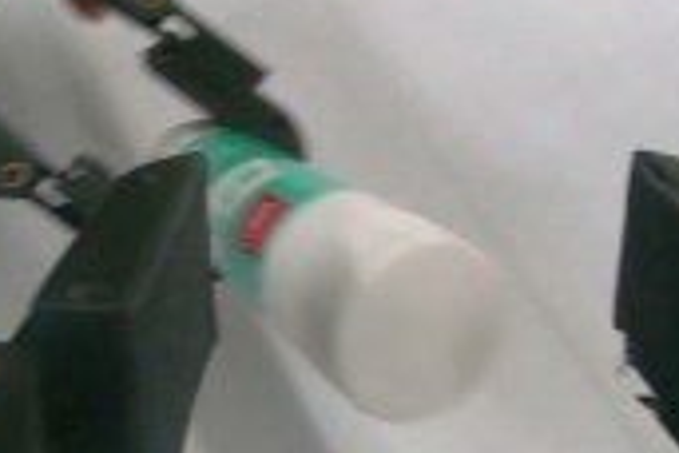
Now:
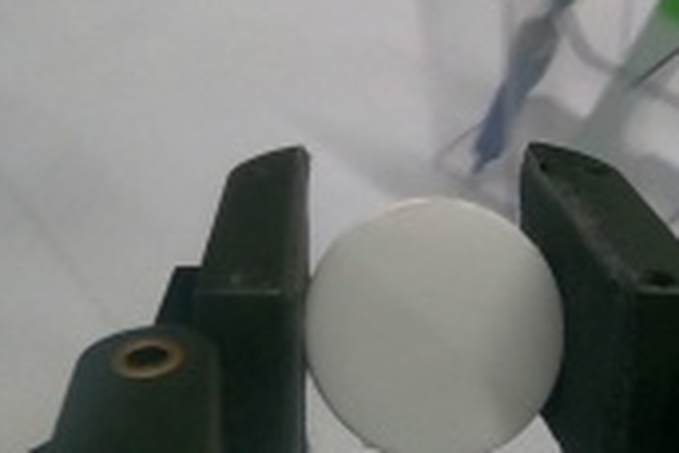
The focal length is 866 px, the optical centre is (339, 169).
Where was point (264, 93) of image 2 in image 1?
out of view
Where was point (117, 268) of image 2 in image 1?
[417, 61]
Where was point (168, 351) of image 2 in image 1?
on the gripper
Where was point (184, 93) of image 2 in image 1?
out of view
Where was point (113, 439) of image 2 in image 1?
on the gripper
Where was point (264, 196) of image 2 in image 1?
on the gripper
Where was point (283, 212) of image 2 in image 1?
on the gripper
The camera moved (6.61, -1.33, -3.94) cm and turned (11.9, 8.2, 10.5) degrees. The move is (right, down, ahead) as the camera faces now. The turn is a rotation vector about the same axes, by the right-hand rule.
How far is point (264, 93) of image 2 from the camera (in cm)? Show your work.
Same point in image 1: out of view, so can't triangulate
Depth ≈ 37.9 cm
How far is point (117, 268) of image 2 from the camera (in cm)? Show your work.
Same point in image 1: (417, 61)
Lens distortion: small
Without the rotation = (417, 61) rotated by (-11.9, -8.2, -10.5) degrees = (289, 240)
Shift in x = 289 − 117 = 172 px
Pixels from centre = 289 − 339 = -50 px
Depth = (focal length × move right − pixels from centre × move ahead) / shift = (866 × 6.61 − (-50) × (-3.94)) / 172 = (5724.26 − 197) / 172 = 5527.26 / 172 = 32.1 cm
